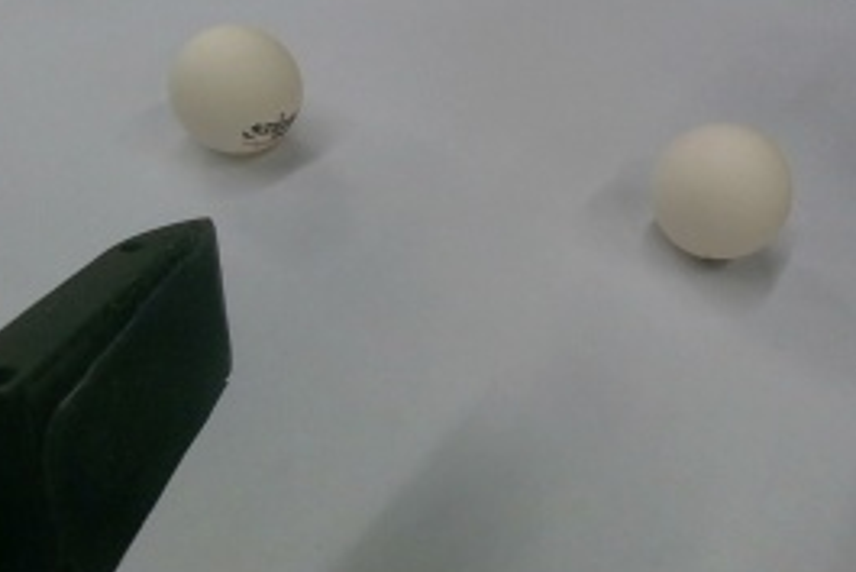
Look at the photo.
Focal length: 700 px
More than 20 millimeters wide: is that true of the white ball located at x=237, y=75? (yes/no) Yes.
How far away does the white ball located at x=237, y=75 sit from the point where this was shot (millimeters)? Approximately 205 millimeters.
